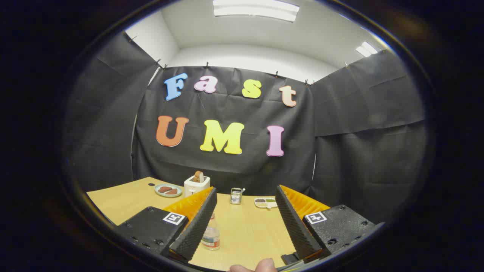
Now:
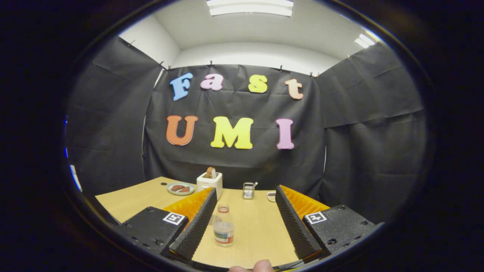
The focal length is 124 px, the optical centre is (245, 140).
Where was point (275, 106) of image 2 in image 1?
[267, 113]
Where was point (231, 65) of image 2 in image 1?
[227, 68]
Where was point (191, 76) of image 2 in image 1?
[186, 76]
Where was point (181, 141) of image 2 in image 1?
[171, 142]
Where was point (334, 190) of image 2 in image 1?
[322, 197]
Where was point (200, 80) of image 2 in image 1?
[195, 81]
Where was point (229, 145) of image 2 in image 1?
[218, 149]
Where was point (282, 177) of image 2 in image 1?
[270, 183]
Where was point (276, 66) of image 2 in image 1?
[272, 72]
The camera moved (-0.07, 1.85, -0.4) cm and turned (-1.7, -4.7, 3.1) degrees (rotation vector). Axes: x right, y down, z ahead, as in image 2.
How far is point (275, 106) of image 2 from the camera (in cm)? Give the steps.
Match in image 1: (267, 113)
Lens distortion: too large to triangulate
Estimated depth: about 108.2 cm
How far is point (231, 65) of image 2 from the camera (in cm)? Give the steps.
Match in image 1: (227, 68)
Lens distortion: too large to triangulate
Estimated depth: about 116.8 cm
